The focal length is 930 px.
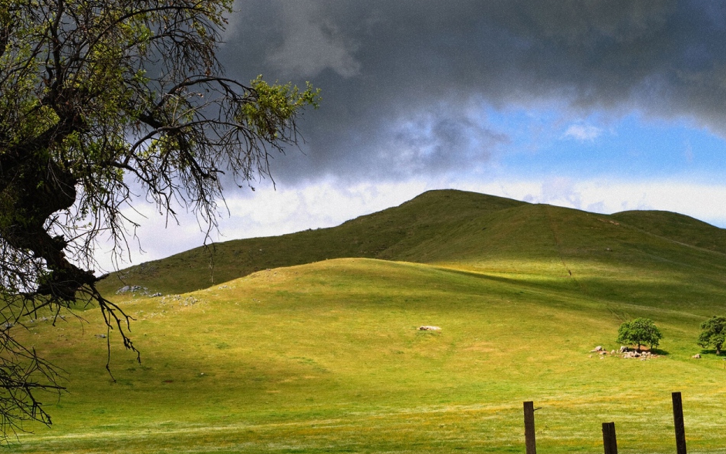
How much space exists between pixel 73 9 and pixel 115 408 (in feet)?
223

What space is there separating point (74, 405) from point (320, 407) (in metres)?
20.3

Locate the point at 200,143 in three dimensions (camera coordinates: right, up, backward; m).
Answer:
(-2.23, 1.14, -13.27)

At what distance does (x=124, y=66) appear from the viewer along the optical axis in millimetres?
13068

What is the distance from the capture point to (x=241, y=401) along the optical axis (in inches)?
3108

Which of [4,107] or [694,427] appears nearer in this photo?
[4,107]

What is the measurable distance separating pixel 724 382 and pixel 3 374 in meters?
74.0

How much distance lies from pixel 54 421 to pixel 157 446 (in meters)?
21.4

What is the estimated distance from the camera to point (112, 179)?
42.7 feet

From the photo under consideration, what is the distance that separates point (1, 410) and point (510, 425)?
4748cm

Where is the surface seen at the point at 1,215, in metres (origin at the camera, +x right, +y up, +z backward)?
(-4.60, 0.12, -12.35)

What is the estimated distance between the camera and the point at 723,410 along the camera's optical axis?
193 ft

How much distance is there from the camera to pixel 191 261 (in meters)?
18.5

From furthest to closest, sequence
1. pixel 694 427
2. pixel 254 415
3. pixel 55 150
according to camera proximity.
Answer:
1. pixel 254 415
2. pixel 694 427
3. pixel 55 150

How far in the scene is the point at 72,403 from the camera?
78.5 meters

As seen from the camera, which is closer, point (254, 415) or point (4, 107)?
point (4, 107)

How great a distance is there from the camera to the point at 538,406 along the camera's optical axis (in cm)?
6428

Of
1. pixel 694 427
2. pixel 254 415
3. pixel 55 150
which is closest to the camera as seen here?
pixel 55 150

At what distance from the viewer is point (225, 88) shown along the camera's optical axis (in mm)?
13162

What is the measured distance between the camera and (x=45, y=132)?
12367mm

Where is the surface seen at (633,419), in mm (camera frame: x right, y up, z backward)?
(17097, -12138, -56639)

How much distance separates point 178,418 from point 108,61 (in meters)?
60.2

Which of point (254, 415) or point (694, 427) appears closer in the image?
point (694, 427)
